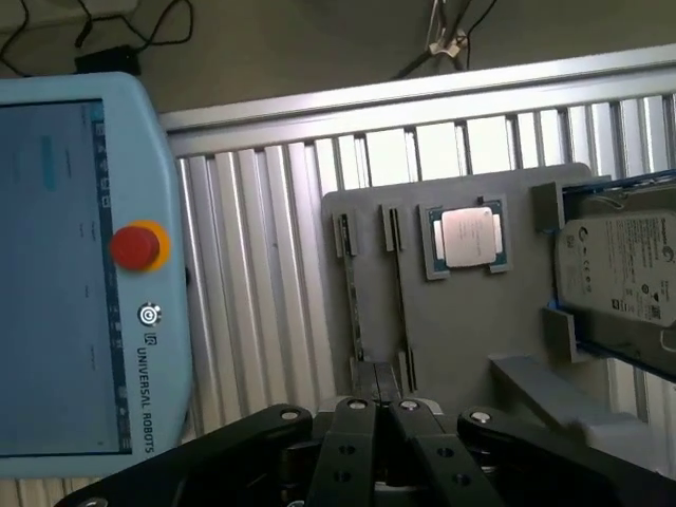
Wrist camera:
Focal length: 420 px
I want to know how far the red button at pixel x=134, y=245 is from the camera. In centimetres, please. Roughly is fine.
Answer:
Somewhere near 28 centimetres.
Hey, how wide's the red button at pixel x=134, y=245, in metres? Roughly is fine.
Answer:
Maybe 0.03 metres.
